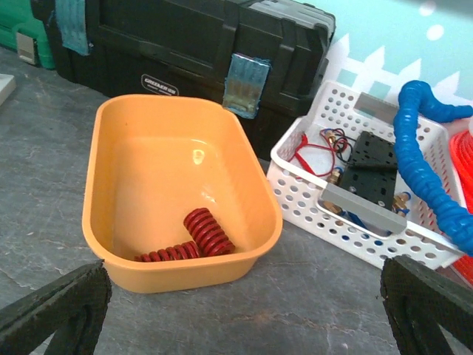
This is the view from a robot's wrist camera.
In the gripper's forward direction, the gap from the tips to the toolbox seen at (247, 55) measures 28.8 cm.
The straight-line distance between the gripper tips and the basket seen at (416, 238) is 24.3 cm.
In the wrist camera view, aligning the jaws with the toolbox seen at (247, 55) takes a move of 0.8 cm right and 4.8 cm up.
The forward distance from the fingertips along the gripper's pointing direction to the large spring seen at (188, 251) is 12.4 cm.
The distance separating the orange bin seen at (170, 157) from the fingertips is 30.0 cm.
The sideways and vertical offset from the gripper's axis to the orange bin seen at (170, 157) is 9.0 cm left and 7.5 cm down.
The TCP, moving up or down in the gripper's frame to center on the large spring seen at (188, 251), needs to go 9.9 cm down.
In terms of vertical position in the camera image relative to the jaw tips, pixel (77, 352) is further down.
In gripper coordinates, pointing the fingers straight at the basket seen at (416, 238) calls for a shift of 16.8 cm right and 10.0 cm down.
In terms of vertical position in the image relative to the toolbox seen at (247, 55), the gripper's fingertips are further down.
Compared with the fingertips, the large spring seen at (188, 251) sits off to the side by 4.4 cm left.
